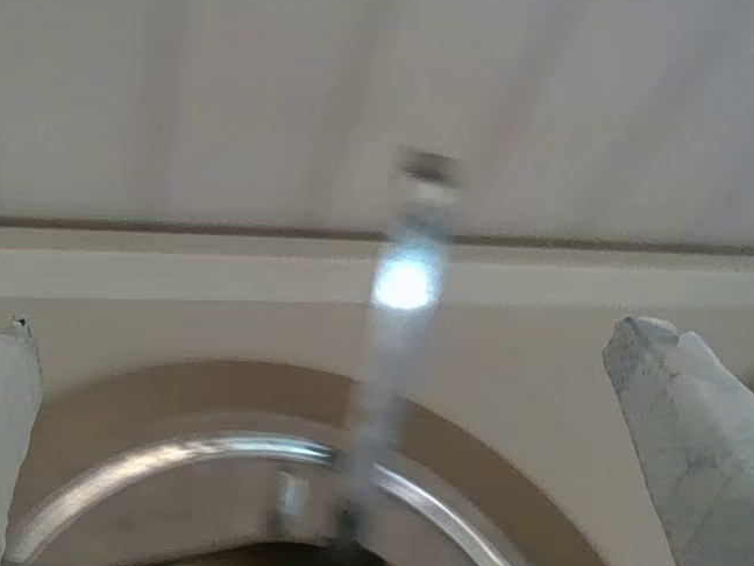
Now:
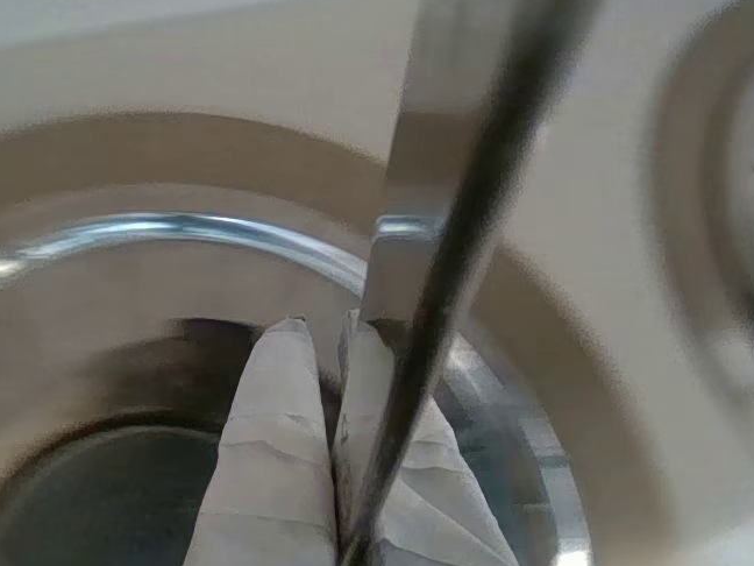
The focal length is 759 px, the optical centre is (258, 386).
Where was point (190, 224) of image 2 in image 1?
[340, 459]
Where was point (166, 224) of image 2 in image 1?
[325, 455]
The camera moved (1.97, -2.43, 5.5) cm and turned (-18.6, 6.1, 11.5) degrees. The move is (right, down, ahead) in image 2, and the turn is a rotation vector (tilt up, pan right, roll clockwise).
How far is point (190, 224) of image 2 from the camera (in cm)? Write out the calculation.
Match in image 1: (340, 459)
Lens distortion: small
Corrected for the turn = (340, 459) rotated by (18.6, -6.1, -11.5) degrees = (248, 201)
Shift in x = 248 - 190 = 58 px
Pixels from centre = 248 - 258 = -10 px
Depth = (focal length · move right - pixels from centre · move ahead) / shift = (759 · 1.97 - (-10) · 5.5) / 58 = (1495.23 - (-55)) / 58 = 1550.23 / 58 = 26.7 cm
